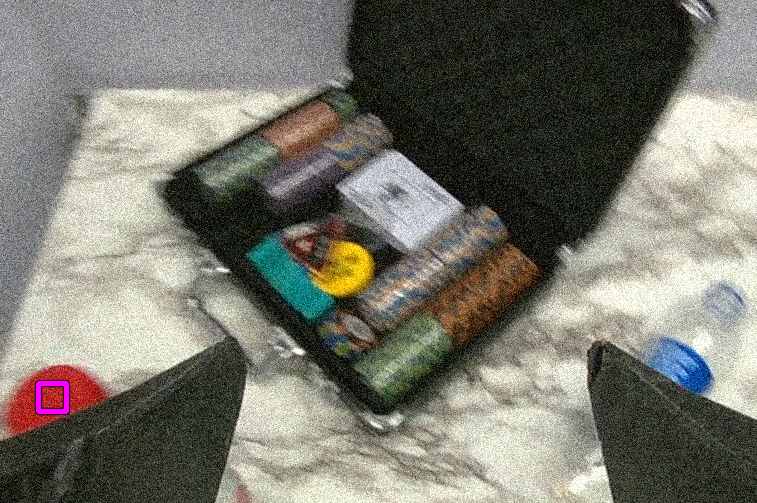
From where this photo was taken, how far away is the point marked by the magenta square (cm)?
20.9 cm

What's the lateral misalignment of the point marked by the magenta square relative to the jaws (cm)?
12.9 cm to the left

